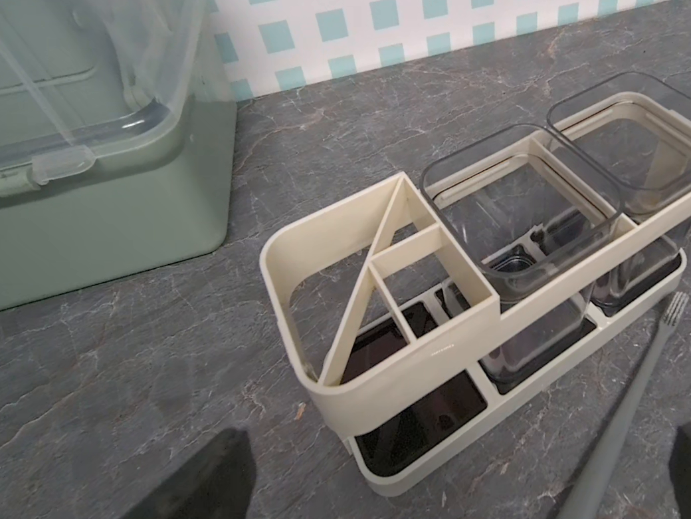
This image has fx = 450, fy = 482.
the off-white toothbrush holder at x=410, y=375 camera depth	16.0 centimeters
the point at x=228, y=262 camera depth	35.9 centimeters
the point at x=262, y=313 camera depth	32.4 centimeters
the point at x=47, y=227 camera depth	31.2 centimeters
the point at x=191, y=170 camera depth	30.9 centimeters
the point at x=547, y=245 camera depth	26.6 centimeters
